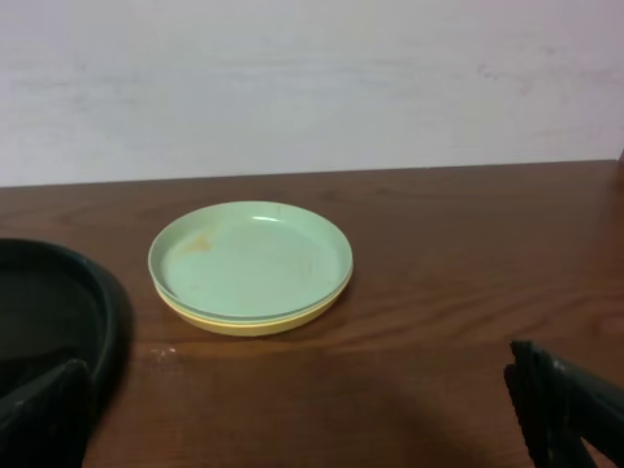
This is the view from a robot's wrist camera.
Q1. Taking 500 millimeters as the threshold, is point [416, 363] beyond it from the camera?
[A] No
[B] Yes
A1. [A] No

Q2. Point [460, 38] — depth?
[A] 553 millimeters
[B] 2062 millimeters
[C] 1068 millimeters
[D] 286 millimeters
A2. [A] 553 millimeters

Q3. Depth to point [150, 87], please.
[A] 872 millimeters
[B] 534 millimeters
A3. [B] 534 millimeters

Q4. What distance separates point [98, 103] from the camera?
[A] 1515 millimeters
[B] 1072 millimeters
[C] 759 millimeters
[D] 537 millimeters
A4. [D] 537 millimeters

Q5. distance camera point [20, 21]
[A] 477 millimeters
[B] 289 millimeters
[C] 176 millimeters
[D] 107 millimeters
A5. [A] 477 millimeters

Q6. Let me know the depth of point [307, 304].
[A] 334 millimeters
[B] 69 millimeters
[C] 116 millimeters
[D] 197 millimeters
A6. [A] 334 millimeters

